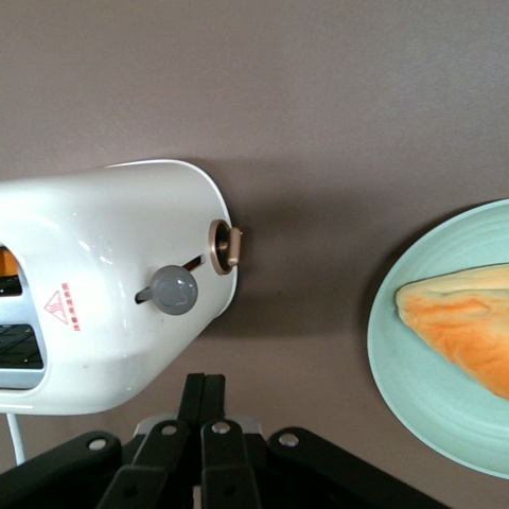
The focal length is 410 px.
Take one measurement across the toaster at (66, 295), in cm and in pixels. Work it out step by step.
True size ~ 12.7 cm
Endpoints: (66, 175), (66, 414)
Apparent size = 414 - 175 = 239 px
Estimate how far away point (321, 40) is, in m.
0.28
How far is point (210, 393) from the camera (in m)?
0.14
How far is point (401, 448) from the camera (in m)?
0.33
